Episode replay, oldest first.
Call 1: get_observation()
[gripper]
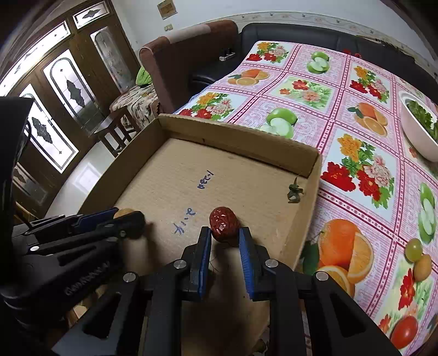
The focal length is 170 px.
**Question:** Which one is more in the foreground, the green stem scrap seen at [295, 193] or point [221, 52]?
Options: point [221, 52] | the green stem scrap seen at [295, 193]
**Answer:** the green stem scrap seen at [295, 193]

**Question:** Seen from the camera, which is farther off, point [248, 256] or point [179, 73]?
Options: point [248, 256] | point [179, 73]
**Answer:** point [179, 73]

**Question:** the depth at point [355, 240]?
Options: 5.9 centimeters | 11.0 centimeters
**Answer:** 11.0 centimeters

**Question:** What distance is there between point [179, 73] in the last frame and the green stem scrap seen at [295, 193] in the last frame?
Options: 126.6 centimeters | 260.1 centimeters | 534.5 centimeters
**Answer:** 126.6 centimeters

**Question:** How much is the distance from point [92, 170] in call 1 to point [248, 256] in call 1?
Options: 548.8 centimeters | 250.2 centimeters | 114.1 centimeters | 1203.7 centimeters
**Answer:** 250.2 centimeters

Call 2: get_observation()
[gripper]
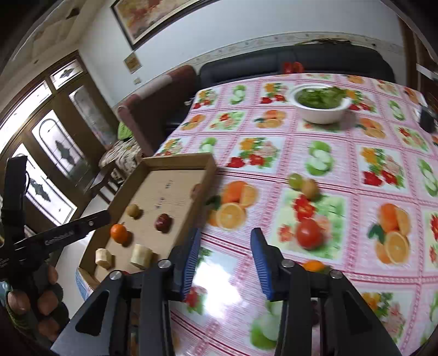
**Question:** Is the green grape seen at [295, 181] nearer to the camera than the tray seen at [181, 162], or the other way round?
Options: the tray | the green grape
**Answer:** the green grape

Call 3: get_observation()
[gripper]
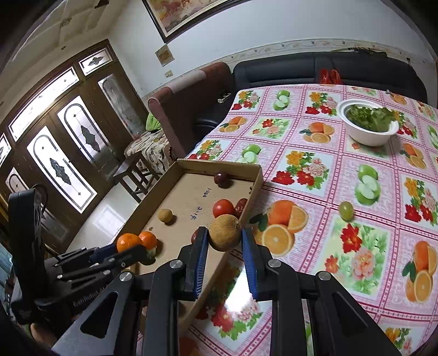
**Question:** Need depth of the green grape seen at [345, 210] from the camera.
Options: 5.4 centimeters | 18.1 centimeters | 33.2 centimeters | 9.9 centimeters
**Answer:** 18.1 centimeters

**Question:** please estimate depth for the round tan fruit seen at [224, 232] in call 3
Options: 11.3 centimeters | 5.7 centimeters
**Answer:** 11.3 centimeters

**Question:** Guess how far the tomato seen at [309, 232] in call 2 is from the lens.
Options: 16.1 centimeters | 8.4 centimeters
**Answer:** 16.1 centimeters

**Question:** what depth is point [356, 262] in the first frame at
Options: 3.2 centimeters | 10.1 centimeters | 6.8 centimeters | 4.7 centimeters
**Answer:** 10.1 centimeters

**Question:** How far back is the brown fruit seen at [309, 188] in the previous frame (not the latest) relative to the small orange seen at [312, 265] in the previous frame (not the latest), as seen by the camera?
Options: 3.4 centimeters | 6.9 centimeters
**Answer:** 6.9 centimeters

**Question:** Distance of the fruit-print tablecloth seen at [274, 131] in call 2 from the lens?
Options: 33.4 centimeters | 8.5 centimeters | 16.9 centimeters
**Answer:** 33.4 centimeters

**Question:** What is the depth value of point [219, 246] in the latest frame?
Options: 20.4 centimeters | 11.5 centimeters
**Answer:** 11.5 centimeters

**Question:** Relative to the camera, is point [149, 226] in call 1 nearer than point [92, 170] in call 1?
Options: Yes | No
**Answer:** Yes

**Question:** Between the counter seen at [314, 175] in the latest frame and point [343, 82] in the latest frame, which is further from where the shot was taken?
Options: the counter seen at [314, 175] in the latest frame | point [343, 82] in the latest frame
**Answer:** point [343, 82] in the latest frame

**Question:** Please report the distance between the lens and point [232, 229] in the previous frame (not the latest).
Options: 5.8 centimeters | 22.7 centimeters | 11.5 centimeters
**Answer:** 22.7 centimeters

